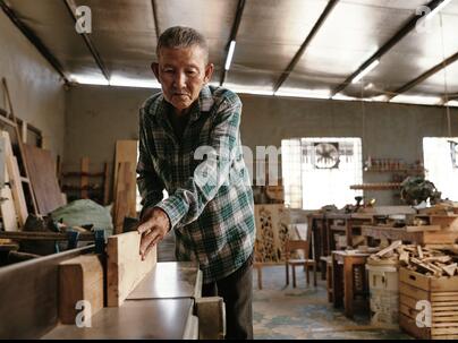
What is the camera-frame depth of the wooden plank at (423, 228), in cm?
329.3
